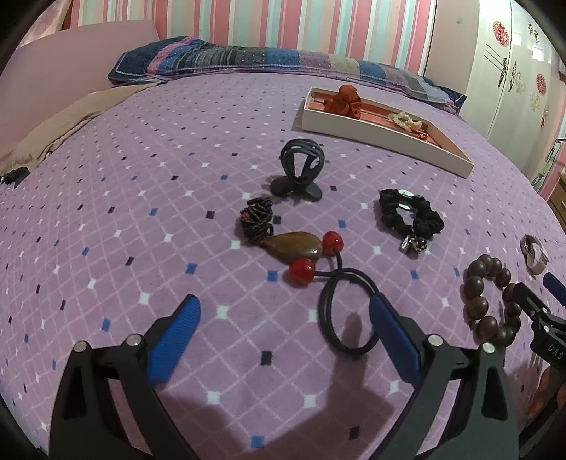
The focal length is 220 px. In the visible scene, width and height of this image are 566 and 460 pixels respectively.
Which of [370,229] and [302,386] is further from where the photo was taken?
[370,229]

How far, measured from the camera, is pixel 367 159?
26.3 cm

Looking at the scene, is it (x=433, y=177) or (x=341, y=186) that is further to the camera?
(x=433, y=177)

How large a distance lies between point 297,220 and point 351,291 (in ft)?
0.23

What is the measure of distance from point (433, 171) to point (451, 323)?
0.836 ft

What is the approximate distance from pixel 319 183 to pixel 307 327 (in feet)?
0.47

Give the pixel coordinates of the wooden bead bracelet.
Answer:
[490,301]

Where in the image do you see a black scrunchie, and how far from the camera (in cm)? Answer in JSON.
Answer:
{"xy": [410, 212], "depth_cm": 19.2}

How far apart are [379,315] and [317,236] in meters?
0.08

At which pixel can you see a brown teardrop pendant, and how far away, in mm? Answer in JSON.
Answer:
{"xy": [295, 245], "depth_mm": 143}

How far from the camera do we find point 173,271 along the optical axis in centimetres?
12.9

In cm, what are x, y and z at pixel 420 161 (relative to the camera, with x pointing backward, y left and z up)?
(-29.6, -22.8, 11.8)

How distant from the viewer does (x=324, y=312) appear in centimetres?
12.1

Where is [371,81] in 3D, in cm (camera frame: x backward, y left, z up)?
(-89.6, -47.4, 80.6)

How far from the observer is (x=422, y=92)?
0.93 meters

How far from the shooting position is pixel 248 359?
4.01 inches

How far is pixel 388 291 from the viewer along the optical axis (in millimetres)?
134

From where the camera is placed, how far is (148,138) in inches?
10.75

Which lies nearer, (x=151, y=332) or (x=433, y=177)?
(x=151, y=332)

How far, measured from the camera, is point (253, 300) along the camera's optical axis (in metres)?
0.12
